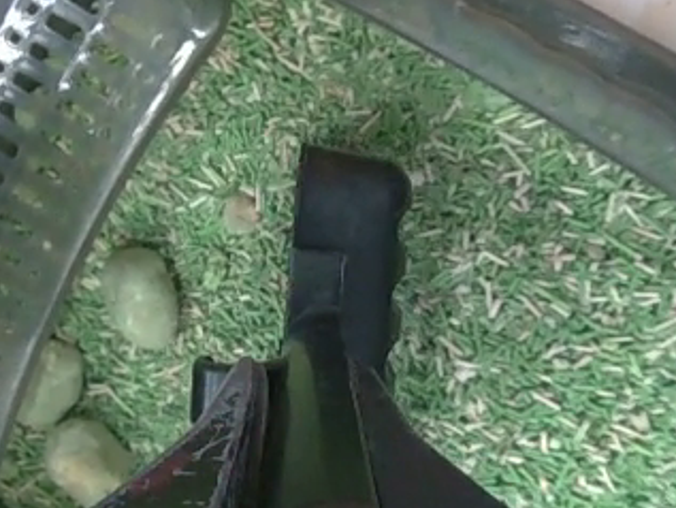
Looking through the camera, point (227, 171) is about 28.9 centimetres away.
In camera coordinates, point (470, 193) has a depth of 24.7 centimetres.
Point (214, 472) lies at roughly 9.4 centimetres from the camera.
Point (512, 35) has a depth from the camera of 19.4 centimetres.
